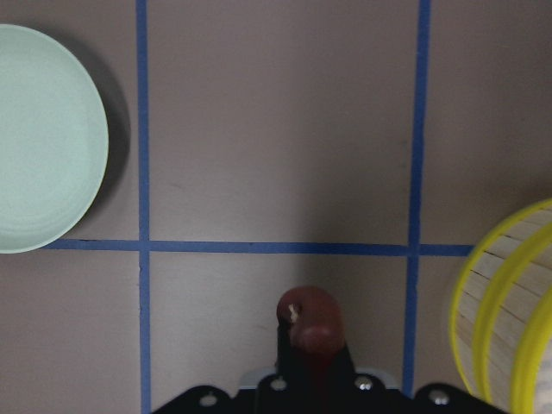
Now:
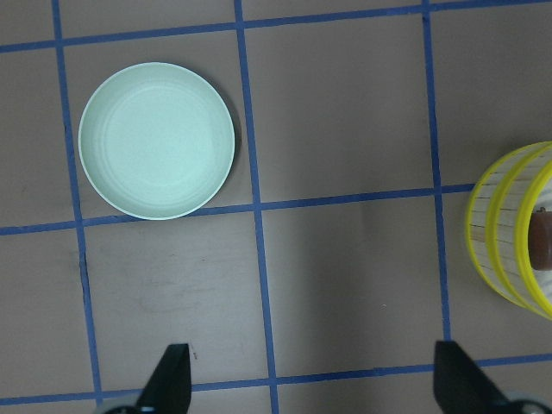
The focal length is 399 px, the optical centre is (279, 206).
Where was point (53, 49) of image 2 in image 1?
out of view
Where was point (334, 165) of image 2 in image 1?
[259, 196]
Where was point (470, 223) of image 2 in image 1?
[457, 309]
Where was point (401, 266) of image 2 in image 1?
hidden
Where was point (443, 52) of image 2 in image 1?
[444, 36]
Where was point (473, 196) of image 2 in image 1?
[468, 266]
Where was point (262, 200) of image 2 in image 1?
[152, 237]
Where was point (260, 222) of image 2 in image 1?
[147, 268]
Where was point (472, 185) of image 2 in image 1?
[469, 247]
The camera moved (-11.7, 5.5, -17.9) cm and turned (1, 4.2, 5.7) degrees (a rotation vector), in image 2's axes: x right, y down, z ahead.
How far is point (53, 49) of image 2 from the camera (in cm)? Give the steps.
In image 1: out of view, so can't triangulate
Estimated depth: about 53.0 cm
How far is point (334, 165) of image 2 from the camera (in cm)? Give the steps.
In image 1: (259, 196)
Lens distortion: small
Without the rotation = (259, 196) rotated by (-1, -4.2, -5.7) degrees = (229, 206)
Disparity in x = 229 - 334 = -105 px
Pixels from centre = 229 - 279 = -50 px
Depth = (focal length * move right - pixels from centre * move ahead) / disparity = (399 * (-11.7) - (-50) * (-17.9)) / (-105) = (-4668.3 - 895) / (-105) = -5563.3 / (-105) = 53.0 cm
